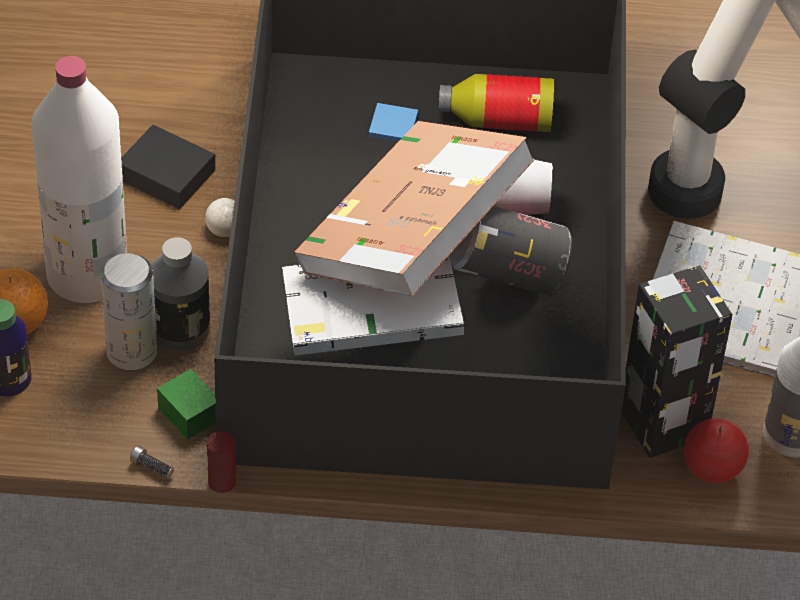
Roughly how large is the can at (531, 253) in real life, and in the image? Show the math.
Physical size ≈ 11.2 cm
Edge pixels: (467, 235), (568, 264)
Size in the image = √((568 - 467)² + (264 - 235)²) = 105 px
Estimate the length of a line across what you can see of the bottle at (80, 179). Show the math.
Physical size ≈ 8.6 cm
Edge pixels: (37, 183), (121, 176)
Size in the image = √((121 - 37)² + (183 - 176)²) = 84 px
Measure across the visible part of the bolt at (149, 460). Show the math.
Physical size ≈ 4.8 cm
Edge pixels: (132, 452), (173, 472)
Size in the image = √((173 - 132)² + (472 - 452)²) = 46 px
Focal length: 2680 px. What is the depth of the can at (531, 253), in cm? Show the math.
Distance from the camera = focal length × physical size / size in the image = 2680 × 11.2 / 105 = 285.9 cm
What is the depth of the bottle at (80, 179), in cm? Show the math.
Distance from the camera = focal length × physical size / size in the image = 2680 × 8.6 / 84 = 274.4 cm
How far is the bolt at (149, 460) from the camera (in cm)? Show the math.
Distance from the camera = focal length × physical size / size in the image = 2680 × 4.8 / 46 = 279.7 cm
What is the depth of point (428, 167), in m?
2.77
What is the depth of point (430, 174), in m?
2.76
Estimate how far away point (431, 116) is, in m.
3.06
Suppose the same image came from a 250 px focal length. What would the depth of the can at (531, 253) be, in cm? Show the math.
Distance from the camera = focal length × physical size / size in the image = 250 × 11.2 / 105 = 26.7 cm
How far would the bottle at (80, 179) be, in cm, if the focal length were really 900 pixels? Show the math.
Distance from the camera = focal length × physical size / size in the image = 900 × 8.6 / 84 = 92.1 cm
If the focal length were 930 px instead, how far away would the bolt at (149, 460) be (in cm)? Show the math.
Distance from the camera = focal length × physical size / size in the image = 930 × 4.8 / 46 = 97.0 cm
